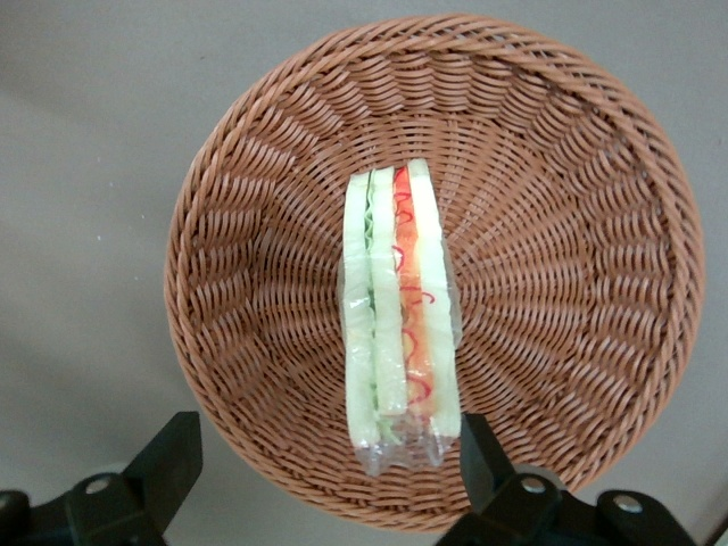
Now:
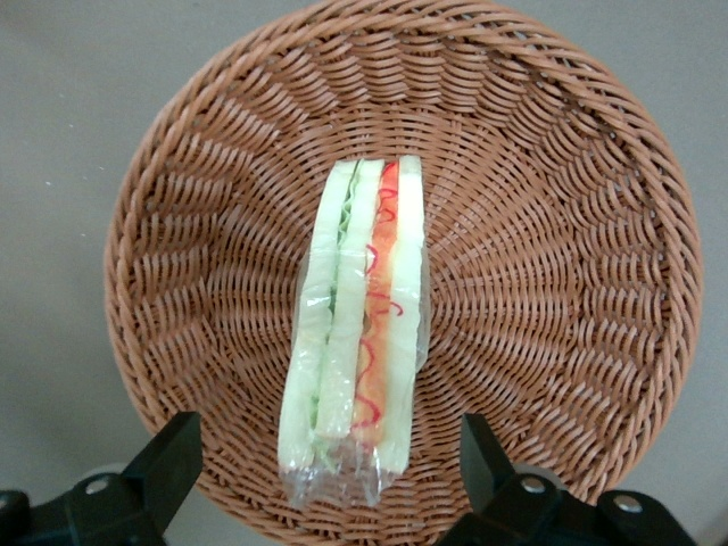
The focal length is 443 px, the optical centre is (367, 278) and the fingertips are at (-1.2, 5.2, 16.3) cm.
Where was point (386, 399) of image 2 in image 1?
[434, 376]
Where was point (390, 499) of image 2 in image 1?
[449, 470]
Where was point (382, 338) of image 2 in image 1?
[421, 324]
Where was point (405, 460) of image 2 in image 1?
[458, 424]
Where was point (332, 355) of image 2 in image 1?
[381, 346]
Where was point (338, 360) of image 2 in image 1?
[387, 349]
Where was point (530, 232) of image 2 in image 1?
[536, 208]
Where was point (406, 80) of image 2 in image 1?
[401, 92]
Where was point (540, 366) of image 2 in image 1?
[566, 328]
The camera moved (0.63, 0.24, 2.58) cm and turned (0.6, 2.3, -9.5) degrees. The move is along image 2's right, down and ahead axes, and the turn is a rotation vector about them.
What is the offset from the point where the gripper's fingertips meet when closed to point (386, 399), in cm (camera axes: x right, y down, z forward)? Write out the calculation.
Same point in image 1: (434, 376)
Lens distortion: small
Corrected for the turn = (434, 376) rotated by (-0.6, -2.3, 9.5) degrees = (399, 389)
Shift in x = 399 - 386 = 13 px
Pixels from centre = 399 - 367 = 32 px
Depth = (focal length × move right - pixels from centre × move ahead) / shift = (443 × 0.63 - 32 × 2.58) / 13 = (279.09 - 82.56) / 13 = 196.53 / 13 = 15.1 cm
Right of the camera = (x - centre x) × depth / focal length = (386 - 367) × 15.1 / 443 = 0.6 cm
Down from the camera = (y - centre y) × depth / focal length = (399 - 278) × 15.1 / 443 = 4.1 cm
Offset = (right, down, depth) - fingertips = (0.6, 4.1, 15.1) - (-1.2, 5.2, 16.3) = (1.8, -1.1, -1.2) cm
Would the fingertips close on that exact spot? maybe
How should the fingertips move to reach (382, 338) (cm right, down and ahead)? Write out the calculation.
Same point in image 1: (421, 324)
Lens distortion: small
Corrected for the turn = (421, 324) rotated by (-0.6, -2.3, 9.5) degrees = (394, 335)
Shift in x = 394 - 382 = 12 px
Pixels from centre = 394 - 367 = 27 px
Depth = (focal length × move right - pixels from centre × move ahead) / shift = (443 × 0.63 - 27 × 2.58) / 12 = (279.09 - 69.66) / 12 = 209.43 / 12 = 17.5 cm
Right of the camera = (x - centre x) × depth / focal length = (382 - 367) × 17.5 / 443 = 0.6 cm
Down from the camera = (y - centre y) × depth / focal length = (338 - 278) × 17.5 / 443 = 2.4 cm
Offset = (right, down, depth) - fingertips = (0.6, 2.4, 17.5) - (-1.2, 5.2, 16.3) = (1.8, -2.8, 1.2) cm
Would the fingertips close on that exact spot? no
